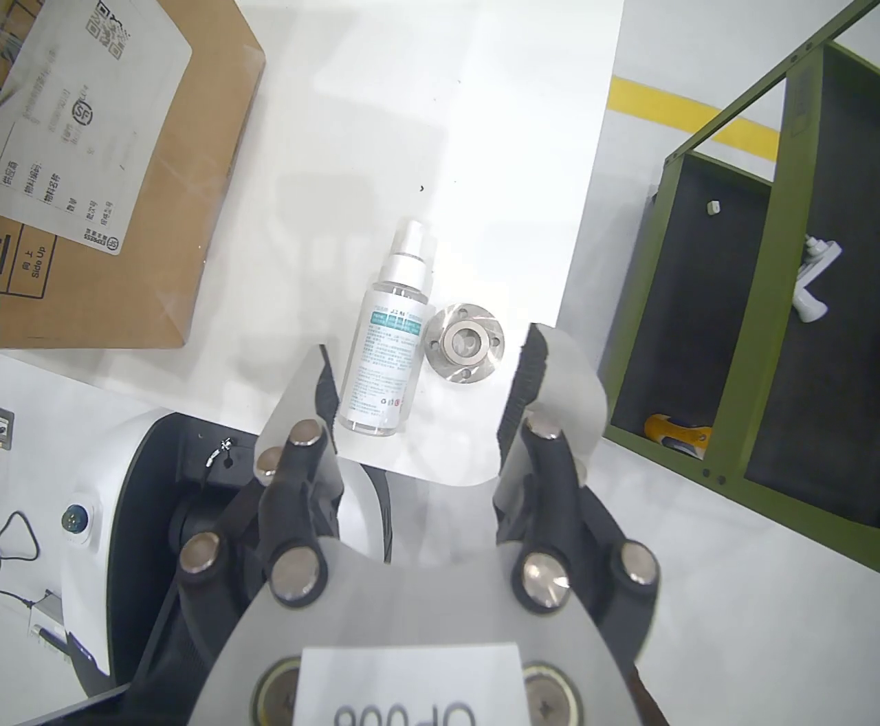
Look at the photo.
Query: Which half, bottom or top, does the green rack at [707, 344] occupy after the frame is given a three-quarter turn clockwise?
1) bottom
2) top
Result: 2) top
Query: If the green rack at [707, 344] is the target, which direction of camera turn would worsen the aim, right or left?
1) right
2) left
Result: 2) left
